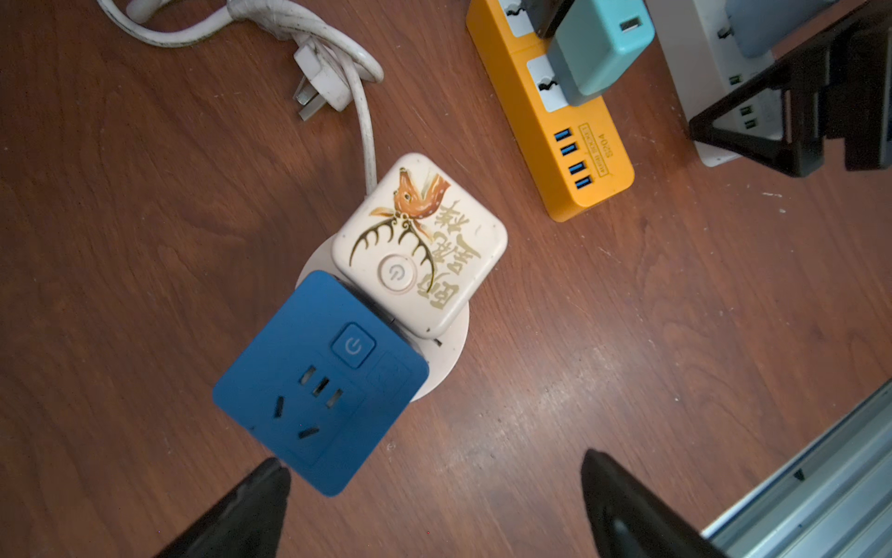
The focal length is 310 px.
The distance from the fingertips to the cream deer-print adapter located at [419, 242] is 7.1cm.
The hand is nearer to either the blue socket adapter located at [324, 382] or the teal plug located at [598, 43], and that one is the blue socket adapter.
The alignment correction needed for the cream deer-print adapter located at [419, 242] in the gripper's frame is 0.9cm to the left and 4.5cm up.
